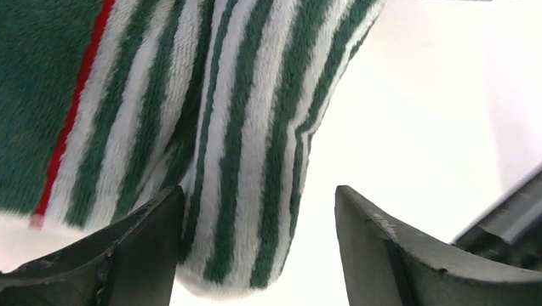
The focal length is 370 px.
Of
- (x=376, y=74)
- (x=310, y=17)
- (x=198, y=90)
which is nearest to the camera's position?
(x=310, y=17)

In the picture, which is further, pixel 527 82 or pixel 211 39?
pixel 527 82

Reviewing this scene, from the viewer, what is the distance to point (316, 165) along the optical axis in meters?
0.218

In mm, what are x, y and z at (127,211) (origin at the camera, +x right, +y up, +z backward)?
(-61, -25, -155)

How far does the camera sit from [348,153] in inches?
8.90

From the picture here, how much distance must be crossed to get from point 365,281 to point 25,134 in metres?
0.133

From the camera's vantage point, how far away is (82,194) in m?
0.147

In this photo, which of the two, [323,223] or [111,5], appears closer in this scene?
[111,5]

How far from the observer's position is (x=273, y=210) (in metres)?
0.132

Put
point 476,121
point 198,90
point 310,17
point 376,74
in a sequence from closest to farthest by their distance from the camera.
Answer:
1. point 310,17
2. point 198,90
3. point 376,74
4. point 476,121

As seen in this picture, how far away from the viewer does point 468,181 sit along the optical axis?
11.11 inches

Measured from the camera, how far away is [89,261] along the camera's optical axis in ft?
0.248

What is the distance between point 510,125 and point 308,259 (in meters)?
0.195

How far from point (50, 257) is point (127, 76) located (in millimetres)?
86

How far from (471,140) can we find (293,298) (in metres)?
0.173

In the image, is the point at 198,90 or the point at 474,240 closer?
the point at 198,90

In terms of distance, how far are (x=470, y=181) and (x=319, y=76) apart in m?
0.207

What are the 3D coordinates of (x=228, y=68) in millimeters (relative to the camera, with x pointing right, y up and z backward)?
(-15, 30, -131)

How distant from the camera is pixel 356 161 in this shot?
0.756 feet

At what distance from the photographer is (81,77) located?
142 mm

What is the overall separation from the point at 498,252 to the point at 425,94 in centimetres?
15.1

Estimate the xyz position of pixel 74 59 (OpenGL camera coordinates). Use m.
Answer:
(-0.077, 0.037, -0.140)

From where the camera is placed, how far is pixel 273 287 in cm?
22.4
